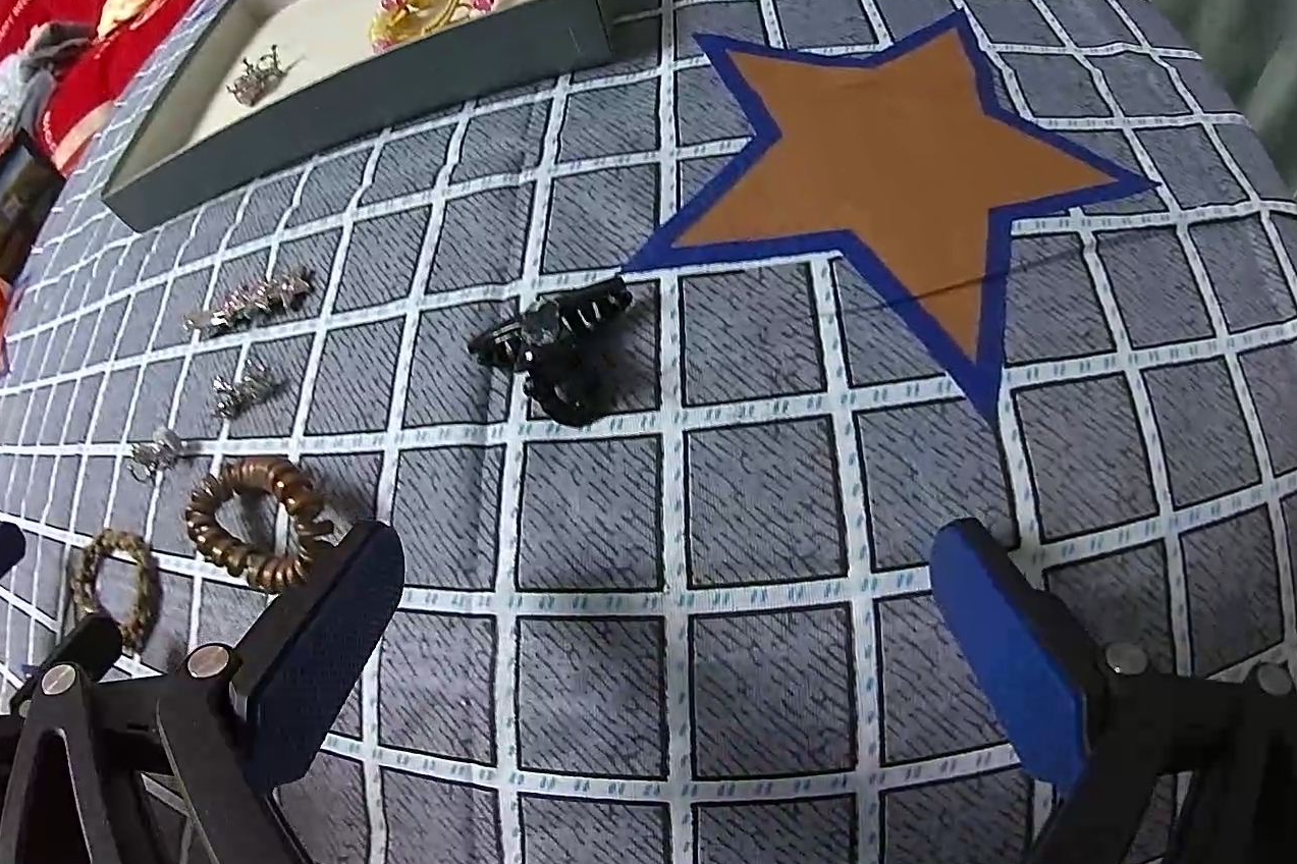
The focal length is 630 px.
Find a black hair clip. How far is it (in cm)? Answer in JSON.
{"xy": [537, 344], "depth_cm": 14.5}
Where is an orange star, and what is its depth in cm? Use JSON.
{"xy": [894, 160], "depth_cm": 17.0}
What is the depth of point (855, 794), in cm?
10.2
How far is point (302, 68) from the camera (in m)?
0.279
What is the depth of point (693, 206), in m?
0.176
